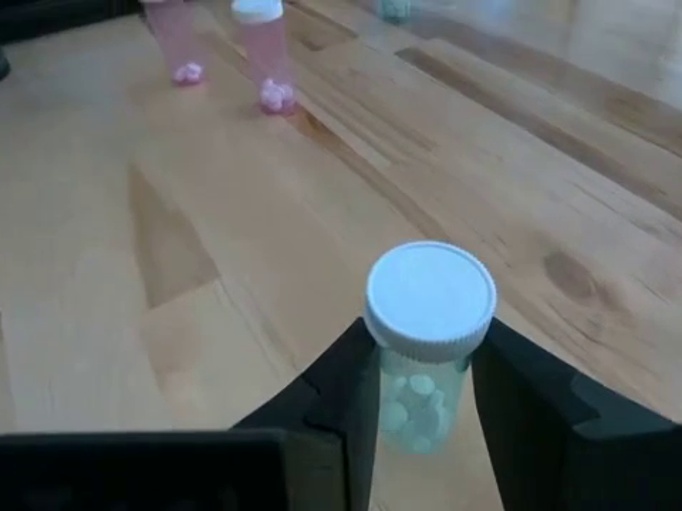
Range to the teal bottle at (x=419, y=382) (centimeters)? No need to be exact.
The camera is 10 centimeters from the teal bottle at (x=419, y=382).
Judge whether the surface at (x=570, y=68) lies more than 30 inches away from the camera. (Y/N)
N
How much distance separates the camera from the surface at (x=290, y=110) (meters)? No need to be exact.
0.30 meters or so.
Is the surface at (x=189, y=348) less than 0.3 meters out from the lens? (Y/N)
Y
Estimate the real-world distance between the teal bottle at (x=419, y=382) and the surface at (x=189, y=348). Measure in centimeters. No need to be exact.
11 centimeters or so.
